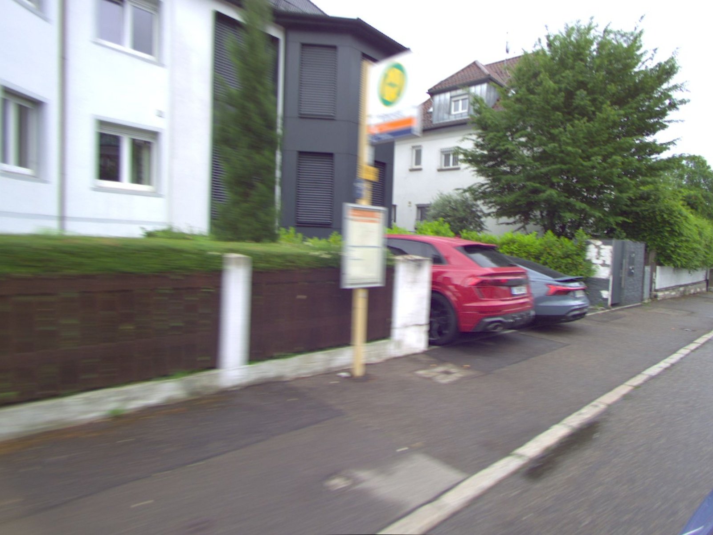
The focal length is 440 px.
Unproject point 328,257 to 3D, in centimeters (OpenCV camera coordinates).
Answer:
(-32, -10, 507)

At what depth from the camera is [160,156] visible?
11.2 m

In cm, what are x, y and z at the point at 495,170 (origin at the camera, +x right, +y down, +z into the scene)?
(505, -341, 1581)

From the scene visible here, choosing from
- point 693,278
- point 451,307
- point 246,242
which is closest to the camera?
point 246,242

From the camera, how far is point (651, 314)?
435 inches

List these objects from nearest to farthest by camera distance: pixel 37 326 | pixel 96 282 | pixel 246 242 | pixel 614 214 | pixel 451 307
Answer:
pixel 37 326 < pixel 96 282 < pixel 246 242 < pixel 451 307 < pixel 614 214

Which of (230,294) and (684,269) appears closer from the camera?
(230,294)

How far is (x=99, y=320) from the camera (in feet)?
11.7

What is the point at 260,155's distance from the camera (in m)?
5.74

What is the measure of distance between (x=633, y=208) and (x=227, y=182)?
1550 cm

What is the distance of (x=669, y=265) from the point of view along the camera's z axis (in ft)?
52.1

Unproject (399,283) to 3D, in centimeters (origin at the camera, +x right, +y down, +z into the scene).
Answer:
(57, 21, 584)

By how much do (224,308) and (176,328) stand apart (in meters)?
0.44

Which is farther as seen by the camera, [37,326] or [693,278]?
[693,278]

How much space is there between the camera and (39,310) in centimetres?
328

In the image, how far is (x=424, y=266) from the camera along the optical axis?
6.14 m

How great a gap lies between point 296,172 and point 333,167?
3.73 feet

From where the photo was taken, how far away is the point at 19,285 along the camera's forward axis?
3.23 m

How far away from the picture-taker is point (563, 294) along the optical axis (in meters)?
7.84

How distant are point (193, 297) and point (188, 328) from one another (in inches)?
13.4

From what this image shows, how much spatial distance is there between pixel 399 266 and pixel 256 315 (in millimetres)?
2006

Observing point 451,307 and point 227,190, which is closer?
point 227,190

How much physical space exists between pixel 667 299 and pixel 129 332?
56.1 feet
